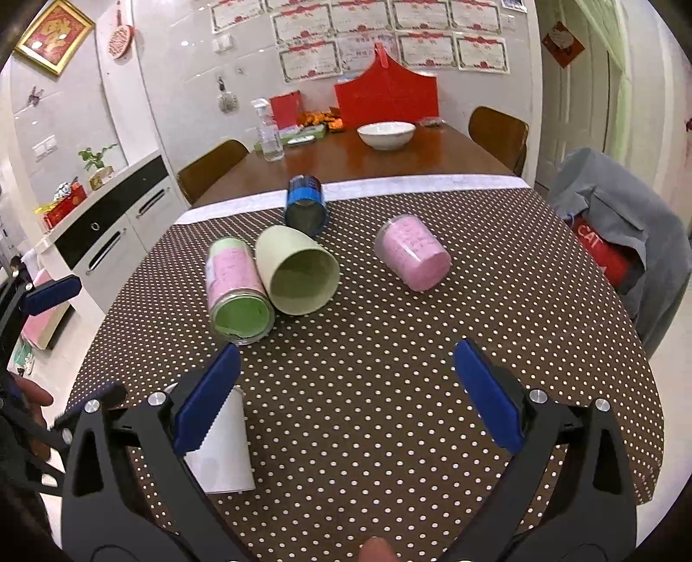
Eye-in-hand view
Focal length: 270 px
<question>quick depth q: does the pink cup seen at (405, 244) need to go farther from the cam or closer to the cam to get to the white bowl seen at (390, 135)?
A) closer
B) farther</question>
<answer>B</answer>
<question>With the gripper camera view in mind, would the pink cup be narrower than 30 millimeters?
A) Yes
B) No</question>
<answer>B</answer>
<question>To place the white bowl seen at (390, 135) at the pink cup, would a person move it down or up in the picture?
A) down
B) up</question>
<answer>A</answer>
